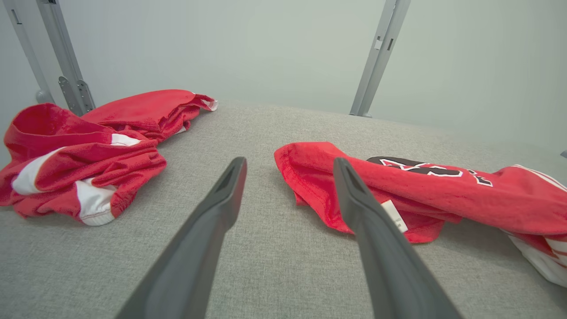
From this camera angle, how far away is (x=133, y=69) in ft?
2.351

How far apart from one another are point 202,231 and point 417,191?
0.200 m

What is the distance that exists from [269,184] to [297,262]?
0.093m

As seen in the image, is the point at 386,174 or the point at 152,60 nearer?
the point at 386,174

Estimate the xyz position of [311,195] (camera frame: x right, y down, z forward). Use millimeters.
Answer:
(30, 44, 226)

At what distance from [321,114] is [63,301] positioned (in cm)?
42.7

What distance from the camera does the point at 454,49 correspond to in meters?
0.675

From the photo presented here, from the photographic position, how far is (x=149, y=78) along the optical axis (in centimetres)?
73.3

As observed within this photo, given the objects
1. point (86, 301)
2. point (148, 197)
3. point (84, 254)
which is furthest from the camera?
point (148, 197)

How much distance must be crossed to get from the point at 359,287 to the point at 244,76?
2.271 ft

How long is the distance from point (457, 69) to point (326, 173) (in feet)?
2.565

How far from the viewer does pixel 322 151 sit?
0.747ft

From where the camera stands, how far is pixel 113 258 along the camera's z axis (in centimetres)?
17.3

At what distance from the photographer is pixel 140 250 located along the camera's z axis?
0.181 metres

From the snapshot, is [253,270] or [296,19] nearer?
[253,270]

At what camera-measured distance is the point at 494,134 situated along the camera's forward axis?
83.8 cm

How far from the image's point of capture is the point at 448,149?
390 millimetres

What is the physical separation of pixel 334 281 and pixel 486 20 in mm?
892

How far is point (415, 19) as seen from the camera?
63.5 cm

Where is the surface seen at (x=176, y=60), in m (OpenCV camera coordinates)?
(-0.351, -0.303, 0.701)

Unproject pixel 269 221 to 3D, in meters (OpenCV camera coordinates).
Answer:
(-0.014, 0.069, 0.217)

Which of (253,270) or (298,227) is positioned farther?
(298,227)

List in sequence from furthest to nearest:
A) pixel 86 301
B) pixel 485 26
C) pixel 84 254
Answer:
pixel 485 26
pixel 84 254
pixel 86 301
